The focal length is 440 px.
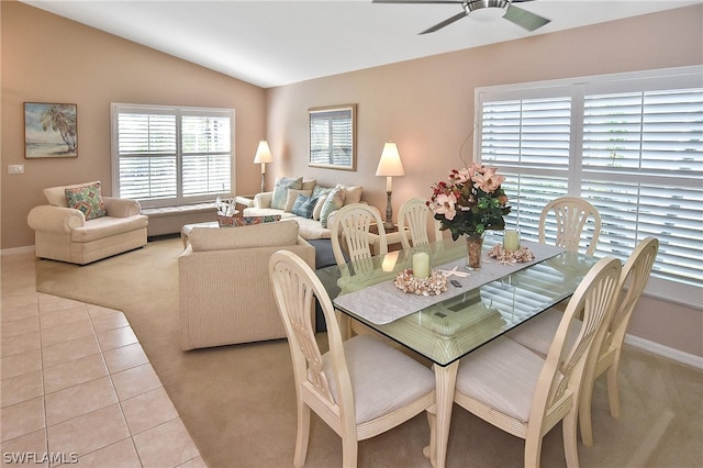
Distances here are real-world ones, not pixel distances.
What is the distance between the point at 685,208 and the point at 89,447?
3883 mm

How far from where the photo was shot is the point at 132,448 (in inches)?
86.5

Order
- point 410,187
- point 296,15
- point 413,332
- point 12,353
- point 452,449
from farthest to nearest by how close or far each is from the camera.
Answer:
1. point 410,187
2. point 296,15
3. point 12,353
4. point 452,449
5. point 413,332

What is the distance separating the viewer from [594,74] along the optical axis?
341 cm

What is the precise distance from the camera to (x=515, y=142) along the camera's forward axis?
398cm

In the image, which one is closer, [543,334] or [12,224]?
[543,334]

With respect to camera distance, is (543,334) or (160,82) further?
(160,82)

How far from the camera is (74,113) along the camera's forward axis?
6055 millimetres

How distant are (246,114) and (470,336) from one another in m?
6.92

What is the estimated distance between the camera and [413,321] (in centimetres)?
195

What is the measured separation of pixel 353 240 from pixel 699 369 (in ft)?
8.32

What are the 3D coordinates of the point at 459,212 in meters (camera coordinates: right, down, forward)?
(0.60, -0.12, 2.42)

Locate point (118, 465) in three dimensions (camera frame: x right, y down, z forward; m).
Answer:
(-1.10, 1.09, 2.08)

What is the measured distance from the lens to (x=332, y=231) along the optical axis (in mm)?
2965

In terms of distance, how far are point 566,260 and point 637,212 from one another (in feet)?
2.84

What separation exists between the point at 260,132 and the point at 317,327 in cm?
541

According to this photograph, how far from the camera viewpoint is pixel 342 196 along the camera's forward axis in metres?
5.61

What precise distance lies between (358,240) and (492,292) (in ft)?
3.71

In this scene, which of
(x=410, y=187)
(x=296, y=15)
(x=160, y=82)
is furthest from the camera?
(x=160, y=82)

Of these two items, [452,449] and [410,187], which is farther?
[410,187]

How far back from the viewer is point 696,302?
302 centimetres

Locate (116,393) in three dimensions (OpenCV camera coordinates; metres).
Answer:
(-1.42, 0.97, 2.67)

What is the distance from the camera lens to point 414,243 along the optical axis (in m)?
3.48
